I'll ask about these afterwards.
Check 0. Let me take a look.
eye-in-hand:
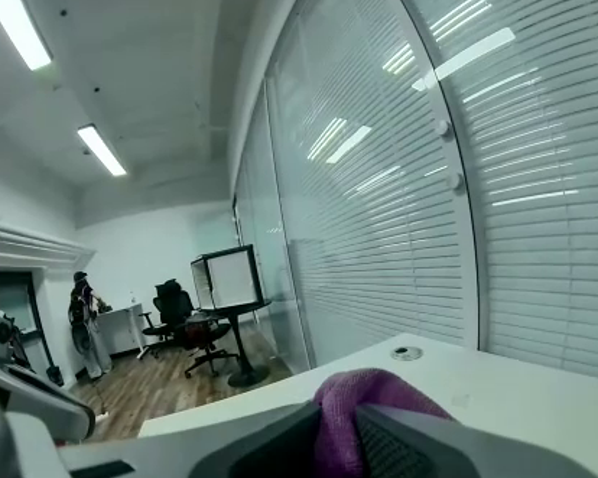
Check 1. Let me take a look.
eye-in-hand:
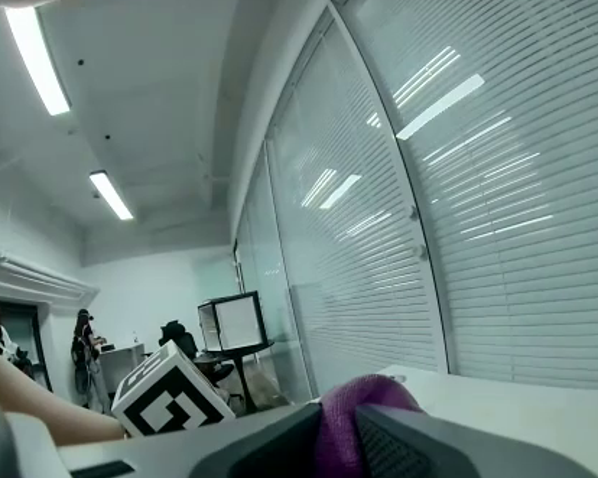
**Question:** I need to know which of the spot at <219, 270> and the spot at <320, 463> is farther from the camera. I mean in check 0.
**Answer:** The spot at <219, 270>.

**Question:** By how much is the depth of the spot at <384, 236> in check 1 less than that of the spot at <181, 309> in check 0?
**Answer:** 2.02 m.

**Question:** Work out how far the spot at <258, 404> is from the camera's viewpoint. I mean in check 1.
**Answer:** 2.01 m.

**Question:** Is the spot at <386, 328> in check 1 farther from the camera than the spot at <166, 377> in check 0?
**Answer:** No.

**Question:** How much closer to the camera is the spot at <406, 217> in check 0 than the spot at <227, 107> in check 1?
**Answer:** 2.21 m.

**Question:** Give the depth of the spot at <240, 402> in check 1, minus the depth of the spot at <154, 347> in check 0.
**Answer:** -1.19 m.

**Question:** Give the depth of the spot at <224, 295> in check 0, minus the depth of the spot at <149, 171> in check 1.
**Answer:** -1.71 m.

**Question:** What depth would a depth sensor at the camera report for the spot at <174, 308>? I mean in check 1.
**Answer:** 3.79 m.

